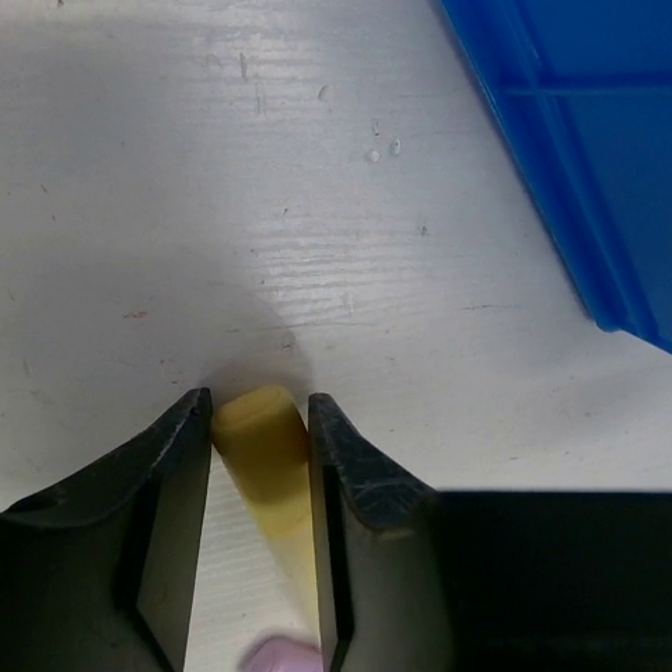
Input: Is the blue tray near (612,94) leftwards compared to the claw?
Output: No
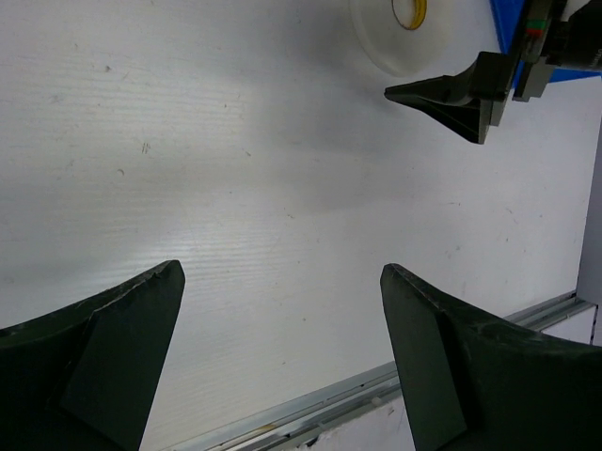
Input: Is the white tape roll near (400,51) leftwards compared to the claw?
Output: No
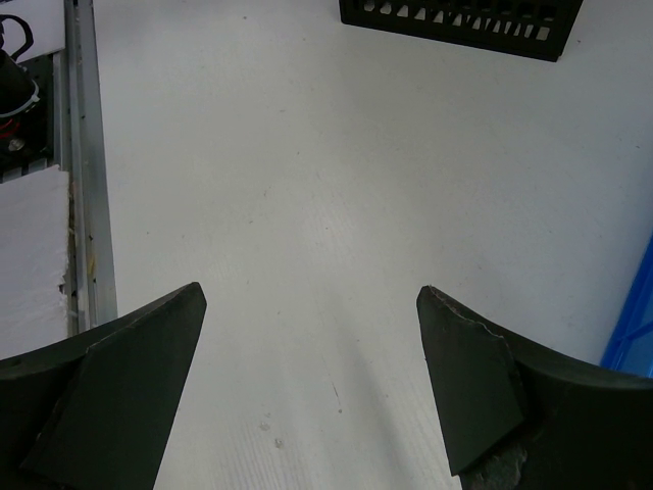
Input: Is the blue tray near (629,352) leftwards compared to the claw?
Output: No
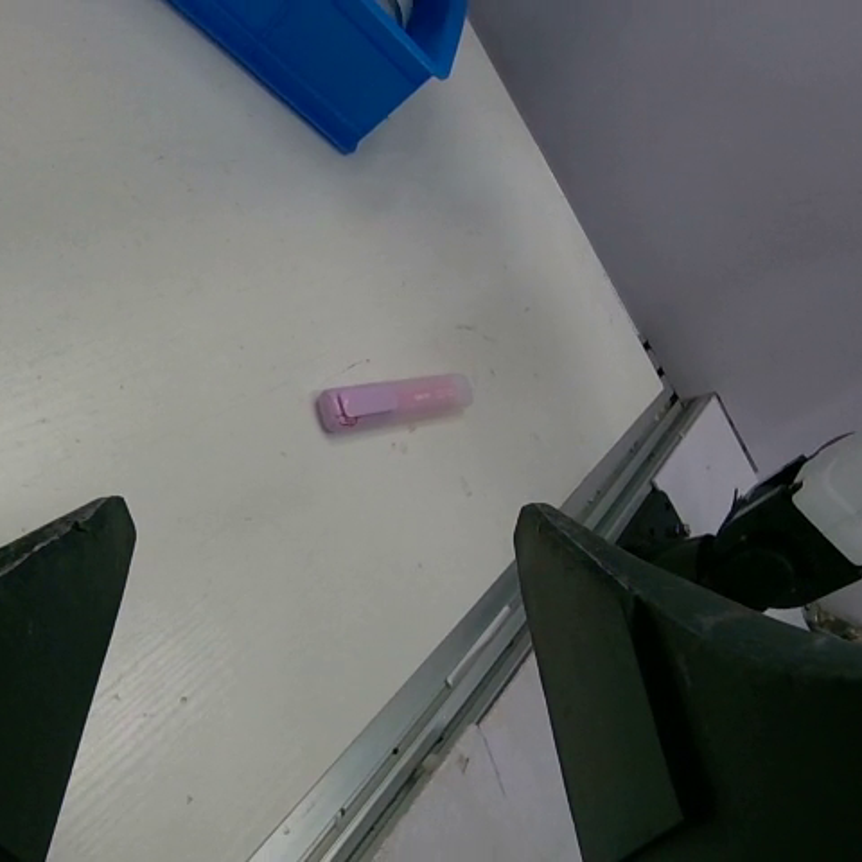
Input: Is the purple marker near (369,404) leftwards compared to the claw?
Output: No
